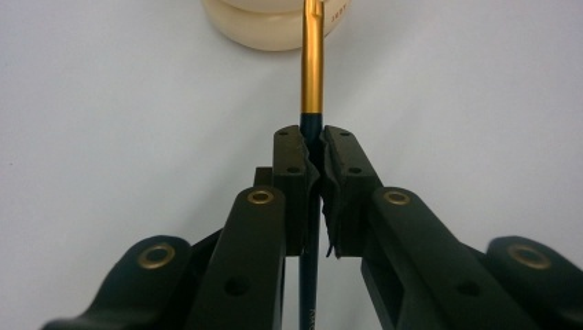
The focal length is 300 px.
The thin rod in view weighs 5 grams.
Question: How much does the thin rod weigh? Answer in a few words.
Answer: 5 grams

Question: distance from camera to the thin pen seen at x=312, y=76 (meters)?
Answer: 0.096

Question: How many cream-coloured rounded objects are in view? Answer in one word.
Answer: One

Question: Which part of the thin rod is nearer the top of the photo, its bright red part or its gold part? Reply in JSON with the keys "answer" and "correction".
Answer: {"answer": "the gold part", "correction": "the rod has no bright red part; its other part is dark blue"}

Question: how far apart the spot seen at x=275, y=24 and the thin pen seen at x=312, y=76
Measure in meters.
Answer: 0.097

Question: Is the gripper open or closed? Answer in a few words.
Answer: Closed on a thin rod

